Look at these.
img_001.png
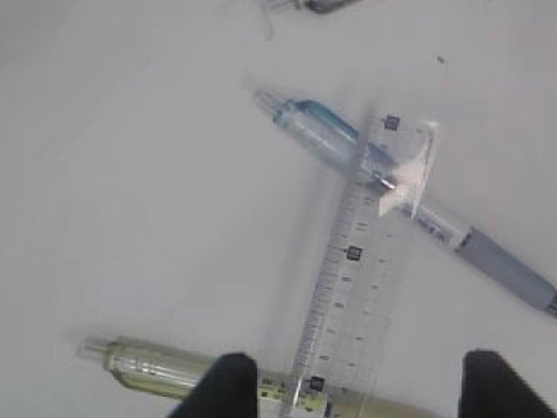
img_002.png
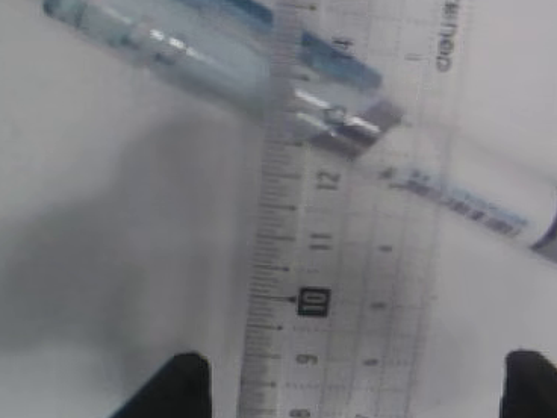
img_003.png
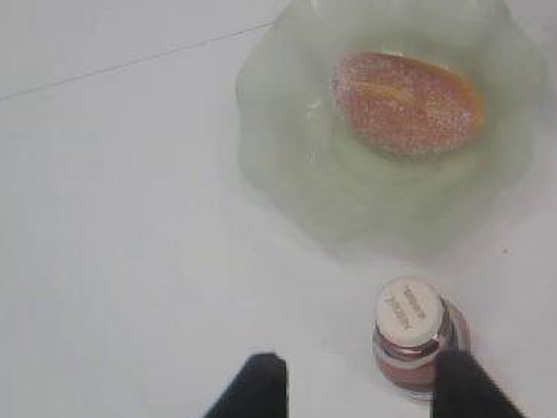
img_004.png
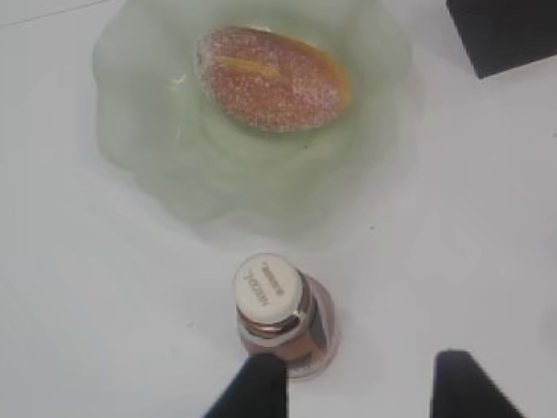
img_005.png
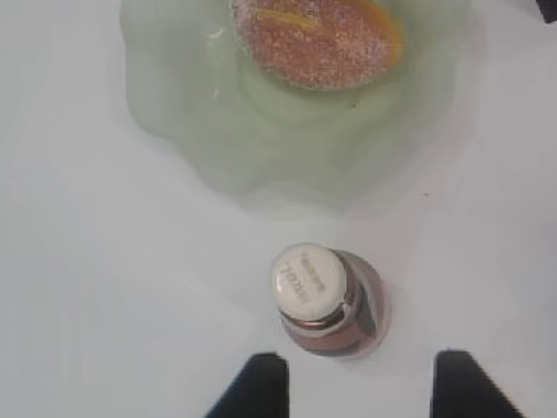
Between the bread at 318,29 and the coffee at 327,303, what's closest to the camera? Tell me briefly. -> Should be the coffee.
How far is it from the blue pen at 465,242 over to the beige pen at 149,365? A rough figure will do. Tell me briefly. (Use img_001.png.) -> I get 12cm.
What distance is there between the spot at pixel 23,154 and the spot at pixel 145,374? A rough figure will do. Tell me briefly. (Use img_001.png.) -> Approximately 9cm.
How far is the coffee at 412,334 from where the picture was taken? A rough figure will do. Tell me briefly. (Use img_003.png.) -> Roughly 34cm.
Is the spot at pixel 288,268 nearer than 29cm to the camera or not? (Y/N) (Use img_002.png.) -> Y
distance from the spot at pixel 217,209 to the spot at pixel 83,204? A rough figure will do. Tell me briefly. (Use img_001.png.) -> Roughly 5cm.
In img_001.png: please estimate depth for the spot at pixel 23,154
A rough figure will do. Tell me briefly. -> 29cm or so.
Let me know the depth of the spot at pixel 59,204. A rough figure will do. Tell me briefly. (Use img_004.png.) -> Estimated at 56cm.
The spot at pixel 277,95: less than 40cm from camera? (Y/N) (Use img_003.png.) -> N
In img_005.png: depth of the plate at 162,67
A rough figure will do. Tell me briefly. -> I'd estimate 49cm.
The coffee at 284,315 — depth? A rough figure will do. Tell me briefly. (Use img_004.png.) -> Close to 35cm.
